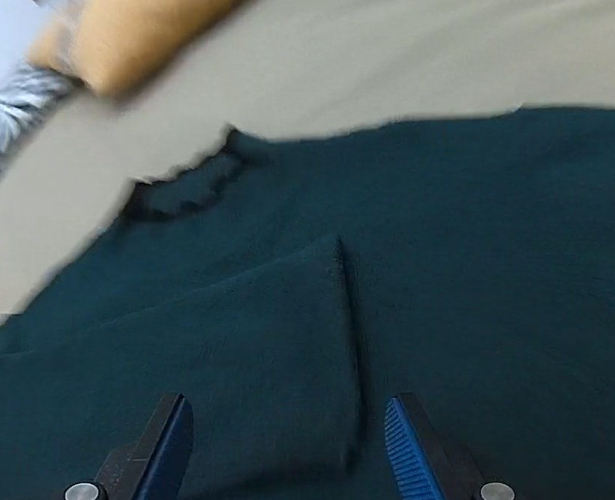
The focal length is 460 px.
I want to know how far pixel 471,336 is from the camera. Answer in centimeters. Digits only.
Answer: 15.6
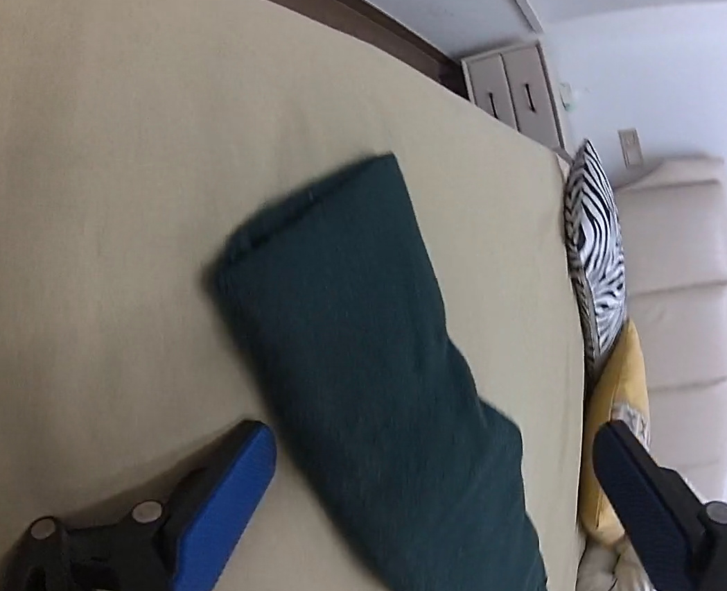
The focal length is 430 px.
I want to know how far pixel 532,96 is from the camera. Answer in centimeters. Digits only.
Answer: 136.9
